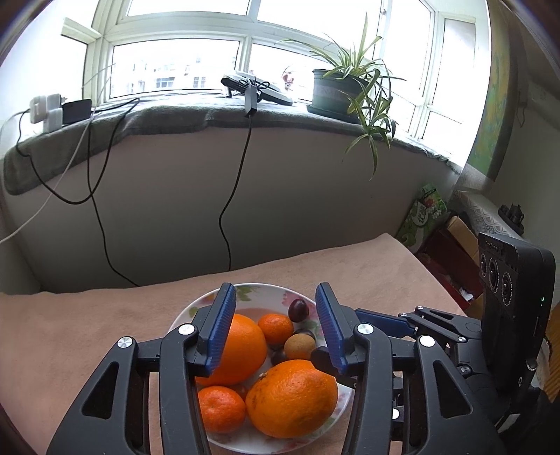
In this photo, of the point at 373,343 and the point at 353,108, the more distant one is the point at 353,108.
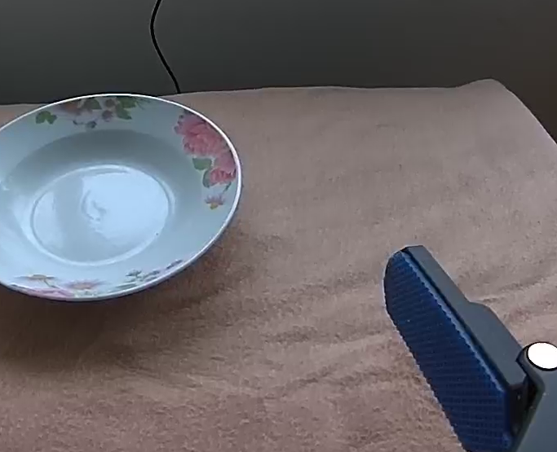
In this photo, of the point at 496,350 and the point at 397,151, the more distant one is the point at 397,151.
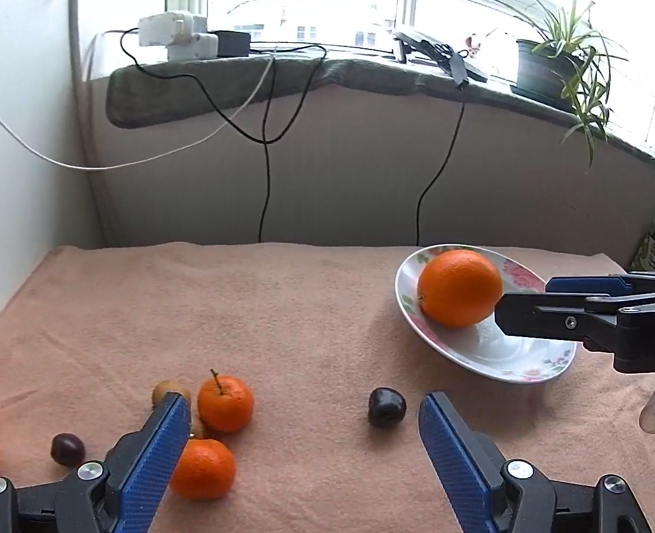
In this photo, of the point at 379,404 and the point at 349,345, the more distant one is the point at 349,345.
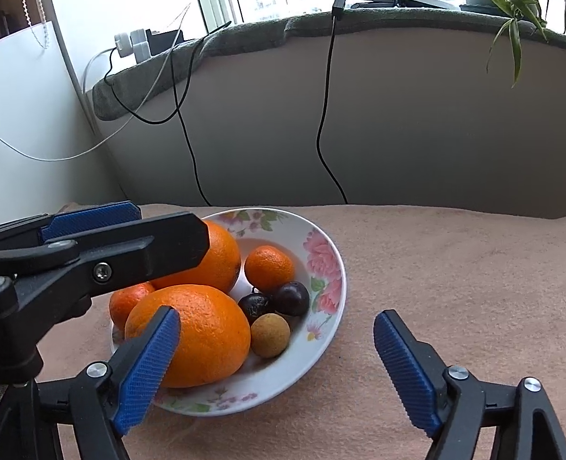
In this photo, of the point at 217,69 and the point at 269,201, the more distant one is the point at 269,201.
